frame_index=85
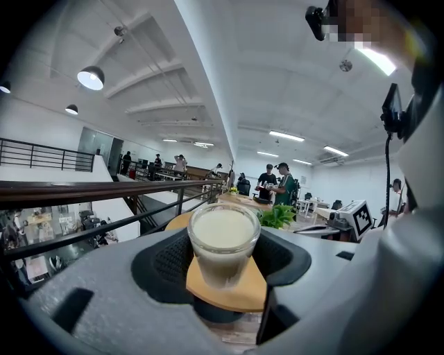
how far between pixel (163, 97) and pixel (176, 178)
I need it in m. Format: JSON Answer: {"value_m": 3.41}
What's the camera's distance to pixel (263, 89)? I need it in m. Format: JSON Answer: {"value_m": 2.31}
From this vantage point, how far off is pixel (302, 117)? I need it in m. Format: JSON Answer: {"value_m": 2.84}
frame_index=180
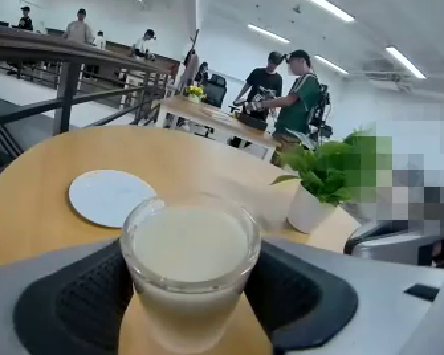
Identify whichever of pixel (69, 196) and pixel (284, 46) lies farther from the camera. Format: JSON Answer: {"value": "pixel (284, 46)"}
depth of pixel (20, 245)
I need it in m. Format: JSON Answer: {"value_m": 0.17}
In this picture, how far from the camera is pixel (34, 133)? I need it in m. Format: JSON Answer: {"value_m": 3.06}
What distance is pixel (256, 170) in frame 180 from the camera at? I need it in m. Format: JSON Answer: {"value_m": 0.76}
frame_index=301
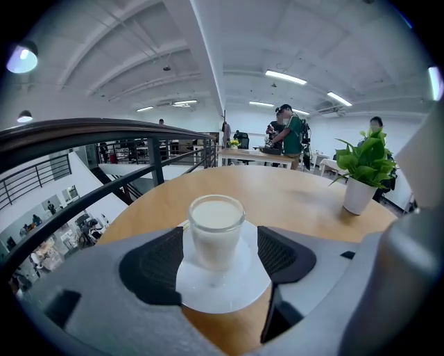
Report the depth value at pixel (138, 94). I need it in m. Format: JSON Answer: {"value_m": 3.65}
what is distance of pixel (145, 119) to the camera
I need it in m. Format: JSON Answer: {"value_m": 5.55}
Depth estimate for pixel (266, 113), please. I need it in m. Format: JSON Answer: {"value_m": 5.39}
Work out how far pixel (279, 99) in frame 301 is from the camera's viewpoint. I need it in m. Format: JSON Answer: {"value_m": 4.44}
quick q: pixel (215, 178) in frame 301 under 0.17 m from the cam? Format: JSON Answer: {"value": false}
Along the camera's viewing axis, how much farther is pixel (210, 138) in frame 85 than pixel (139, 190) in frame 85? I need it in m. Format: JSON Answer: {"value_m": 5.84}
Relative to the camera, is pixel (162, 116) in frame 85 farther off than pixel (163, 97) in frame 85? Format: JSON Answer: {"value": true}
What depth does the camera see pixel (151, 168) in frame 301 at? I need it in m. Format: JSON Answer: {"value_m": 0.50}
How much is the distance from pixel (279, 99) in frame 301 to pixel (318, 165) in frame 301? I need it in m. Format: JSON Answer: {"value_m": 4.29}
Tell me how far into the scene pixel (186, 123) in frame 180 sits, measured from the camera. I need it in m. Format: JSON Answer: {"value_m": 2.80}
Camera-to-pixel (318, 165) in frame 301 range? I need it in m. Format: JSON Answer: {"value_m": 4.78}
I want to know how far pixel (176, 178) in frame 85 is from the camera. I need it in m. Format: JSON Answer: {"value_m": 4.35}
